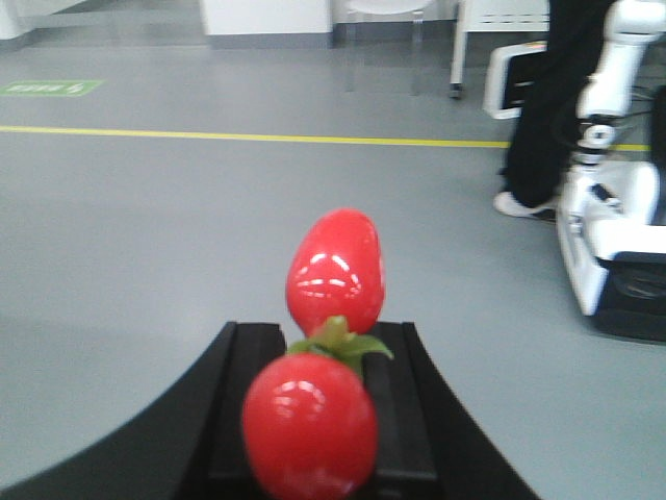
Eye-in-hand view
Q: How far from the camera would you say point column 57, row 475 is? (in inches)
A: 2.8
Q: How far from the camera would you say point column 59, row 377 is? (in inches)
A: 56.8
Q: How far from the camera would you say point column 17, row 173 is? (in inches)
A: 99.8
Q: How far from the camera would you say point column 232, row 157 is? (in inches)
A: 97.0
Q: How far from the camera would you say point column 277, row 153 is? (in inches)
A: 96.8
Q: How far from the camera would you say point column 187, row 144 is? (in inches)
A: 103.9
